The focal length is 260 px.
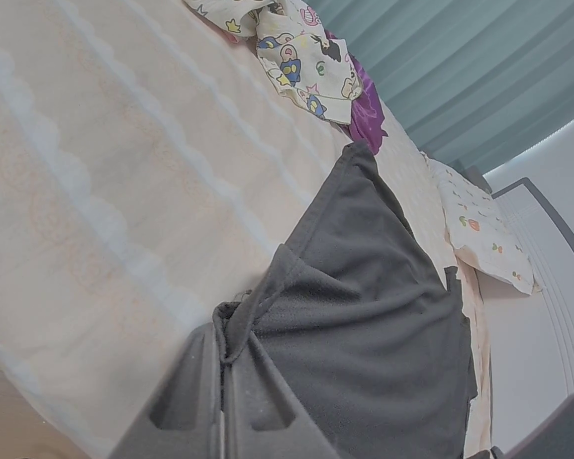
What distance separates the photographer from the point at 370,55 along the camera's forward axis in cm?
132.7

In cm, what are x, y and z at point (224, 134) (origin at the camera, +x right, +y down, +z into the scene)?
(-4.7, -7.4, 18.8)

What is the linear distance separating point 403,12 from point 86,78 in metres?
1.694

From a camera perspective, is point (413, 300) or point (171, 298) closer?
point (171, 298)

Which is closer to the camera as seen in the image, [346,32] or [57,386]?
[57,386]

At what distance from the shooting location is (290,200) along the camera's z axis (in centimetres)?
21.8

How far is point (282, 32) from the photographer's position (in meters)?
0.280

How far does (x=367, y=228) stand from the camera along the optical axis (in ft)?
0.942

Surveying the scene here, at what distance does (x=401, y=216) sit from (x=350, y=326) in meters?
0.233

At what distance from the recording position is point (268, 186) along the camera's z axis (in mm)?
203

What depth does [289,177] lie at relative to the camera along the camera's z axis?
0.762 ft

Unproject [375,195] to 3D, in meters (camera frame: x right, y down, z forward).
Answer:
(0.117, -0.043, 0.340)

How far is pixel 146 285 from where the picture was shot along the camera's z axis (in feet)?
0.344

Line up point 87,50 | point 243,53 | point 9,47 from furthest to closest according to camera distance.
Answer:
point 243,53 → point 87,50 → point 9,47

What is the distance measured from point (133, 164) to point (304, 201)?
15.1 centimetres

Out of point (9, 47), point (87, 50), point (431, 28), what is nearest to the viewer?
point (9, 47)

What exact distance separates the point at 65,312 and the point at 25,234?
0.036 metres

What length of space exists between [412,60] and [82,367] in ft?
5.808

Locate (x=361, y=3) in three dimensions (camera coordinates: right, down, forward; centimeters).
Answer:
(50.5, -123.7, 115.2)

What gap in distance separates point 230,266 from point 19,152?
125 millimetres

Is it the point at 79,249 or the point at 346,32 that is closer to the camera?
the point at 79,249

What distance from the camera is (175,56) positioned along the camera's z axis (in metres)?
0.180

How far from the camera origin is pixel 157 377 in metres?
0.096
